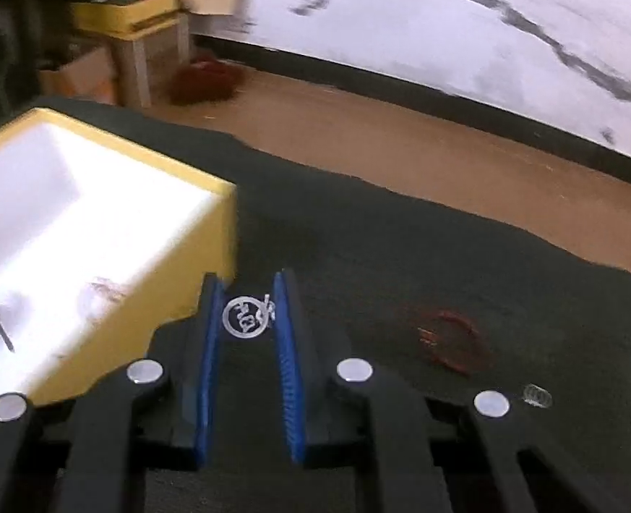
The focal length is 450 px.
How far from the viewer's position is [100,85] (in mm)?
1153

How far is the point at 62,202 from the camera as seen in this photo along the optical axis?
433 mm

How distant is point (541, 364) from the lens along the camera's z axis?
37.9cm

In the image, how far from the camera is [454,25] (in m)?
1.318

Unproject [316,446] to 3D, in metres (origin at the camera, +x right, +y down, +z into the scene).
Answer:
(0.001, 0.034, 0.073)

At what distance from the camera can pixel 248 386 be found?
13.35 inches

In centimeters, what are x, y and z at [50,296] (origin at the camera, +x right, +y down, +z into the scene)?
(-23.9, 4.5, 35.6)

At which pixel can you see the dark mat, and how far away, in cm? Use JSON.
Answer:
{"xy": [501, 255], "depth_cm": 47.1}

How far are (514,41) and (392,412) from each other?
61.76 inches

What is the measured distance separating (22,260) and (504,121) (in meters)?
1.568

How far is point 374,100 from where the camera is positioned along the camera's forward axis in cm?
159.8

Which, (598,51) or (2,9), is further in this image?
(598,51)

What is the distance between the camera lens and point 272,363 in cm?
35.6

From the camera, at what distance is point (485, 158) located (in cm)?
142.1

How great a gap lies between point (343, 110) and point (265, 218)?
1168 millimetres

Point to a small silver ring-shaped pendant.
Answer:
[246,318]

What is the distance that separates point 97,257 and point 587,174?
1.664m

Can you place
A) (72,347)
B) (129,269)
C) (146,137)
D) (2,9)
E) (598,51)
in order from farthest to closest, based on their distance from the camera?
(598,51) > (2,9) > (146,137) > (129,269) > (72,347)

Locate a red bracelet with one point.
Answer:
(454, 338)

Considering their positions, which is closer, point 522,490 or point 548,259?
point 522,490
